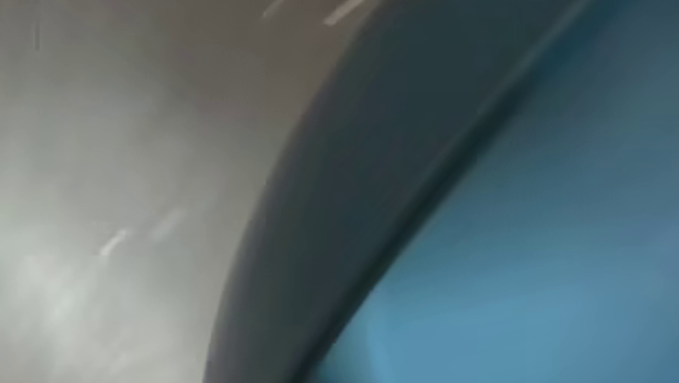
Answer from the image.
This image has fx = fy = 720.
Q1. Can you tell how far the surface at [20, 280] is from the camera, in centimeters?
A1. about 30.2 cm

Q2. Can you tell how far the surface at [20, 260] is from the camera, in centimeters?
A2. about 29.9 cm

Q3. Can you tell how far the surface at [132, 287] is from the camera, in centimeters?
A3. about 31.1 cm

Q4. Can you tell how far the surface at [58, 265] is from the camera, in centimeters?
A4. about 30.3 cm

Q5. Can you tell how far the surface at [212, 124] is from the camera, in centimeters?
A5. about 29.4 cm

Q6. Can you tell how far the surface at [229, 5] is from the camera, in centimeters?
A6. about 28.1 cm

